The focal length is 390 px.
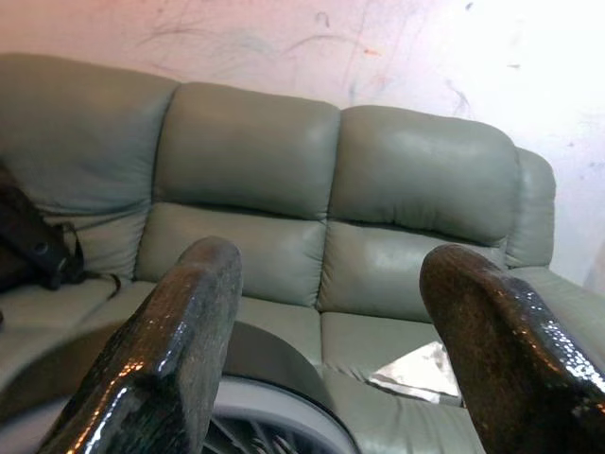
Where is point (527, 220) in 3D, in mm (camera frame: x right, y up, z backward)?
(616, 11, -1061)

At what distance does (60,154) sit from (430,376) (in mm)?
992

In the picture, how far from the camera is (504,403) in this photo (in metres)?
0.067

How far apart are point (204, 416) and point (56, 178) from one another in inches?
41.19

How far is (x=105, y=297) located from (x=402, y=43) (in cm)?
107.9

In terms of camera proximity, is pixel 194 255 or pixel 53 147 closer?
pixel 194 255

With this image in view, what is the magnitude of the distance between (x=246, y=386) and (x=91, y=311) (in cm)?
78.0

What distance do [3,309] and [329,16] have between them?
1.121m

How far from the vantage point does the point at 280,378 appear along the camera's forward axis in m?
0.228

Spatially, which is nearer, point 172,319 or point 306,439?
point 172,319

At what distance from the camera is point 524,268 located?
104.6 centimetres

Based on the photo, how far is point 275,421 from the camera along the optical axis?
210mm

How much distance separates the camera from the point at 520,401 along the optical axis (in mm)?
63

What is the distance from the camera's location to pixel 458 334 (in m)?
0.083

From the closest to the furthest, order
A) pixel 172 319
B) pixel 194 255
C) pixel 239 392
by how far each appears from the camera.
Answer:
pixel 172 319 < pixel 194 255 < pixel 239 392

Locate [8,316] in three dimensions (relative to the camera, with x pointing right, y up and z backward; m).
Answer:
(-0.627, -0.193, -0.800)

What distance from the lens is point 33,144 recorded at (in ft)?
2.986

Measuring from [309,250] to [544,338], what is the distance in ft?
3.105

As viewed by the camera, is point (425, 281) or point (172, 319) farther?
point (425, 281)

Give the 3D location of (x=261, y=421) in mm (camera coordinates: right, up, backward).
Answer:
(-24, -107, -207)

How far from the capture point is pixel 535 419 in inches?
2.36

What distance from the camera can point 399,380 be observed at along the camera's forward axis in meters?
0.783

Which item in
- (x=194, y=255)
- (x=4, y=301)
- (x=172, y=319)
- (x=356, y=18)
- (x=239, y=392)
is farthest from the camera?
(x=356, y=18)
